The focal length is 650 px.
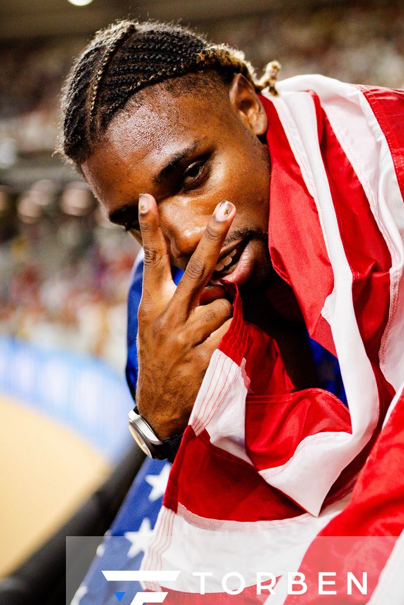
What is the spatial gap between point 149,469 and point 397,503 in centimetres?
67

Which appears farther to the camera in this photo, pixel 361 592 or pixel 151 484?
pixel 151 484

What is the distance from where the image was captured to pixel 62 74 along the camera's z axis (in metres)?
13.2

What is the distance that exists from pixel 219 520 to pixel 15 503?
4.41 metres

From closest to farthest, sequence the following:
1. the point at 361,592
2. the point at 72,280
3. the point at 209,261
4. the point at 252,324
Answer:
the point at 361,592 → the point at 209,261 → the point at 252,324 → the point at 72,280

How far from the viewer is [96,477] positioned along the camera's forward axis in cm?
541

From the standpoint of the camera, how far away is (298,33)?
11428 mm

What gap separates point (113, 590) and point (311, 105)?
93cm

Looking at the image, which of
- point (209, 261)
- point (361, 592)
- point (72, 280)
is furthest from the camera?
point (72, 280)

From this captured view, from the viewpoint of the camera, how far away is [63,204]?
13.6 m

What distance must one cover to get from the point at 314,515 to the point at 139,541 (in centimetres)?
50

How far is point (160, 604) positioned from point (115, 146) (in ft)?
2.25

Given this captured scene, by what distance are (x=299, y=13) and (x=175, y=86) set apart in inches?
455

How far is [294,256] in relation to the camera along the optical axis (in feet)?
3.18

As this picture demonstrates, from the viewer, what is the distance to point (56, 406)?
8386 millimetres

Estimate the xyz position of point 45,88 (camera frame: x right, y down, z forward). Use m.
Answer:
(-3.16, -4.36, 13.78)

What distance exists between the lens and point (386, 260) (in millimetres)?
919

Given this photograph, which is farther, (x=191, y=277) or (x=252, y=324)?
(x=252, y=324)

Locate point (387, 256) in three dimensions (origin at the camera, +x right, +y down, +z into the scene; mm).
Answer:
(270, -66, 923)

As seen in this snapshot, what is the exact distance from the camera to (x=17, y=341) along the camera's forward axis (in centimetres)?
986

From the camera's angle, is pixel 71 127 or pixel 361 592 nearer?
pixel 361 592

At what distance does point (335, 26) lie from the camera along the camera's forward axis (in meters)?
11.1

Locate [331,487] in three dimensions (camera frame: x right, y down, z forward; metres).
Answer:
(0.18, 0.25, 0.86)
